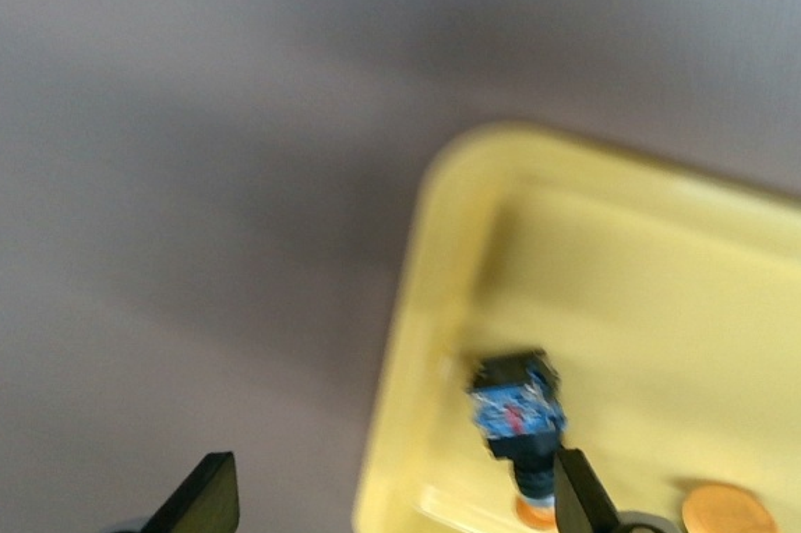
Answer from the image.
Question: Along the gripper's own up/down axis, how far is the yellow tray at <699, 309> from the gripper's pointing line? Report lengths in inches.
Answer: 1.3 inches up

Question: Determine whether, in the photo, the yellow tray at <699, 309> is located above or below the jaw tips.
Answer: Above

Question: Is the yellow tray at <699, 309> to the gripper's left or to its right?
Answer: Right

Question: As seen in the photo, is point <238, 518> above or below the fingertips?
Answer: Below

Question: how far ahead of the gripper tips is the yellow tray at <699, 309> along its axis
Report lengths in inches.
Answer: 2.7 inches

